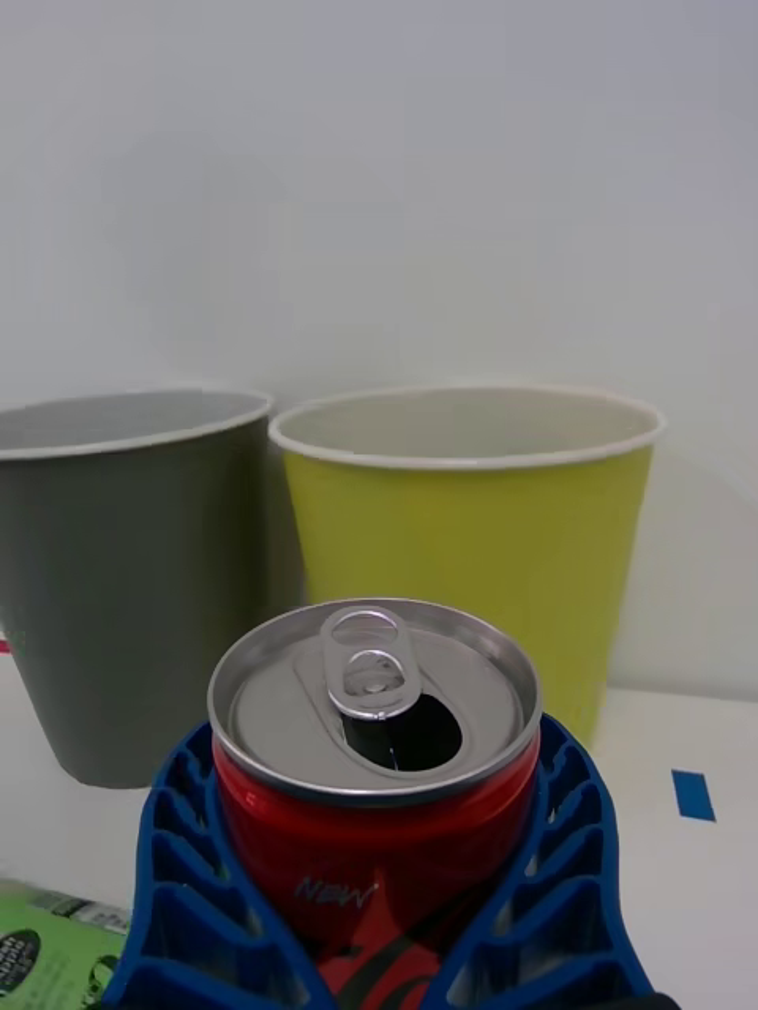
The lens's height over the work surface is 29.6 centimetres.
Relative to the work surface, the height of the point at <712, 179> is 34.4 centimetres.
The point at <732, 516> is 14.1 centimetres above the work surface.
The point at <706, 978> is 0.0 centimetres above the work surface.
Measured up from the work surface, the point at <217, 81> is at 41.8 centimetres.
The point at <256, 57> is 42.8 centimetres above the work surface.
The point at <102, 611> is 13.2 centimetres above the work surface.
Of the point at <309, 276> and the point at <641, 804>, the point at <309, 276> is higher.
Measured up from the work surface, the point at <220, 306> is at 28.3 centimetres.
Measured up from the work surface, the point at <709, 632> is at 5.1 centimetres.
